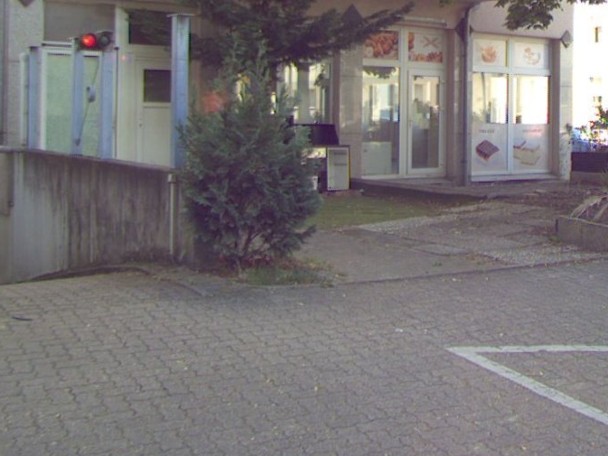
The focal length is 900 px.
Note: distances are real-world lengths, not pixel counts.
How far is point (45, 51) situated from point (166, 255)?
22.6 ft

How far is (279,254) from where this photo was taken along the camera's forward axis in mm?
8170

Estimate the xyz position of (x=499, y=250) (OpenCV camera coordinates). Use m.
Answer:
(1.97, 0.23, 8.95)

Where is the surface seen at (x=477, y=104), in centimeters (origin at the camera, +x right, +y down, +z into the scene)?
(429, -292, 2169)

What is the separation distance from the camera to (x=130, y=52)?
14868 mm

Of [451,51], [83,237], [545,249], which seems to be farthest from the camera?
[451,51]

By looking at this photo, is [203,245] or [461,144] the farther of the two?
[461,144]

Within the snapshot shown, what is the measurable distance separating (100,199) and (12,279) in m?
4.33

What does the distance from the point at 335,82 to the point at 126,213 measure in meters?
8.03

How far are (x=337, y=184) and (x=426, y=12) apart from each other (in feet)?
13.4

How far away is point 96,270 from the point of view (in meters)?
9.46

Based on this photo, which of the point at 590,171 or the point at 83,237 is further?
the point at 590,171

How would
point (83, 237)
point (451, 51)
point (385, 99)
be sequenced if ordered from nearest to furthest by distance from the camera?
point (83, 237)
point (451, 51)
point (385, 99)

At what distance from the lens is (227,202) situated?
24.6 feet

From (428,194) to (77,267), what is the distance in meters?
6.16

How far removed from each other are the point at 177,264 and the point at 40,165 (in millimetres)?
5058

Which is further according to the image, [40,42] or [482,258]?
[40,42]

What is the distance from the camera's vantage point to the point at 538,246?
30.3 ft

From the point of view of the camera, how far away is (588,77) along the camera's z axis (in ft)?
146

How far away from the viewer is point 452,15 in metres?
17.8

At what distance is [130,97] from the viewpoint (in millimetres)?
14943

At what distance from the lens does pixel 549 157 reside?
65.3 feet

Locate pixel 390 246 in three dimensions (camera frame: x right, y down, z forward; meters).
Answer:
(0.92, 0.18, 9.39)
